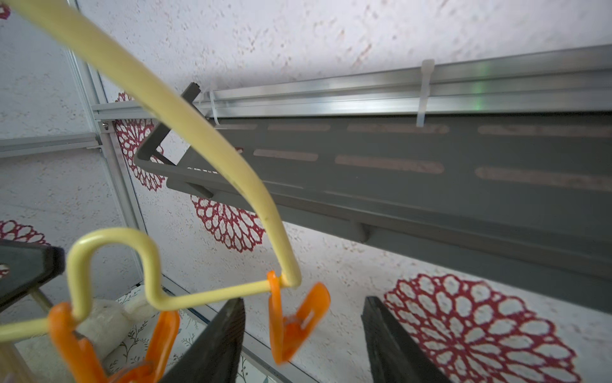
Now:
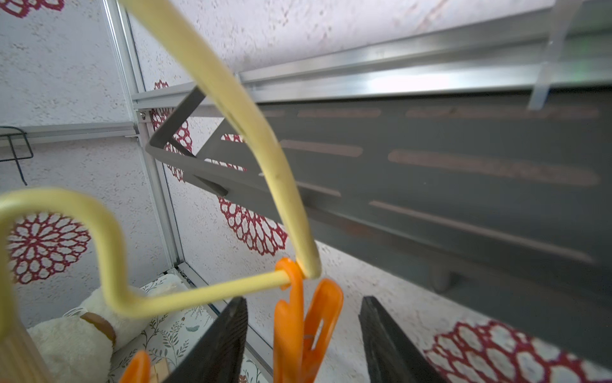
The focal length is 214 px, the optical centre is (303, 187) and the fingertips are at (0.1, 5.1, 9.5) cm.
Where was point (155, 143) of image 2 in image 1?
[141, 156]
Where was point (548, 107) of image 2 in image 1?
[429, 125]
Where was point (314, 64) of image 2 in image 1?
[278, 89]
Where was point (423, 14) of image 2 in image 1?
[356, 55]
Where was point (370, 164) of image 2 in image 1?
[323, 167]
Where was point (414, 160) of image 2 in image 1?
[352, 162]
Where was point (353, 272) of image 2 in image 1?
[321, 255]
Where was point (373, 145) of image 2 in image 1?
[325, 152]
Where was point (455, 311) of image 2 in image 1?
[395, 272]
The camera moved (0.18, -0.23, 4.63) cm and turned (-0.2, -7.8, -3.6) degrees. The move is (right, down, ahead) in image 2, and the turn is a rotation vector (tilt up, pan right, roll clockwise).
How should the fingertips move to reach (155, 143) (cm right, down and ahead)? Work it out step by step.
Same point in image 1: (141, 156)
Lens distortion: small
Corrected for the turn = (141, 156) rotated by (0.2, 7.8, 3.6) degrees = (185, 150)
Shift in x = 185 − 155 = 30 px
Pixels from centre = 185 − 303 = -118 px
Depth = (focal length × move right − pixels from centre × move ahead) ÷ shift = (214 × 0.18 − (-118) × 4.63) ÷ 30 = (38.52 − (-546.34)) ÷ 30 = 584.86 ÷ 30 = 19.5 cm
Right of the camera ≈ -13.6 cm
Down from the camera ≈ -3.8 cm
From the fingertips = (right, down, depth) − fingertips = (-13.6, -3.8, 19.5) − (0.1, 5.1, 9.5) = (-13.7, -8.9, 10.0) cm
Between the fingers? no
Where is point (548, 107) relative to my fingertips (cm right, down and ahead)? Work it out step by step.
Same point in image 1: (429, 125)
Lens distortion: small
Corrected for the turn = (429, 125) rotated by (0.2, 7.8, 3.6) degrees = (476, 128)
Shift in x = 476 − 548 = -72 px
Pixels from centre = 476 − 303 = 173 px
Depth = (focal length × move right − pixels from centre × move ahead) ÷ shift = (214 × 0.18 − 173 × 4.63) ÷ (-72) = (38.52 − 800.99) ÷ (-72) = -762.47 ÷ (-72) = 10.6 cm
Right of the camera ≈ 12.2 cm
Down from the camera ≈ -3.7 cm
From the fingertips = (right, down, depth) − fingertips = (12.2, -3.7, 10.6) − (0.1, 5.1, 9.5) = (12.1, -8.8, 1.1) cm
Between the fingers? no
